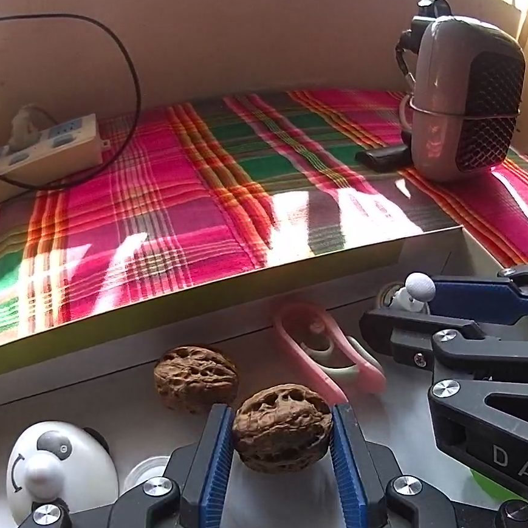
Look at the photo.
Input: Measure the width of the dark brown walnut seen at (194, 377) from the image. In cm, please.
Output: about 2.9 centimeters
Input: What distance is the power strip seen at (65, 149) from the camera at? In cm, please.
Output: about 23.6 centimeters
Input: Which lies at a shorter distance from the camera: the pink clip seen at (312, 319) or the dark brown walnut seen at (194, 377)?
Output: the dark brown walnut
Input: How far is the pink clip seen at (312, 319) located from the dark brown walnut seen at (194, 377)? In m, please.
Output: about 0.051 meters
